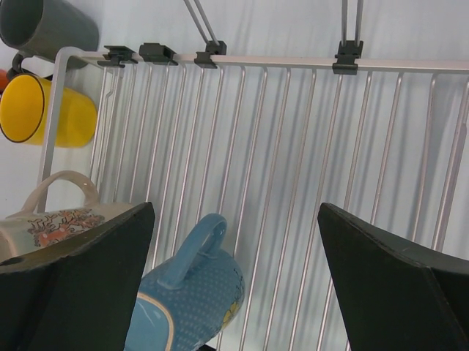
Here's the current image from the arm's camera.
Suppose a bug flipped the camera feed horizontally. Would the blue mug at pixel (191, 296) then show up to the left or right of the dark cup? left
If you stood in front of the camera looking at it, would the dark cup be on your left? no
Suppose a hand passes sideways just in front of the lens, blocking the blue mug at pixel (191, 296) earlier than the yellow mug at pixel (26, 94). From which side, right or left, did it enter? right
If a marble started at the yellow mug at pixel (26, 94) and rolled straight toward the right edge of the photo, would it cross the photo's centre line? yes
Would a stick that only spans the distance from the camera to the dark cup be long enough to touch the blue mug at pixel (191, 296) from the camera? yes
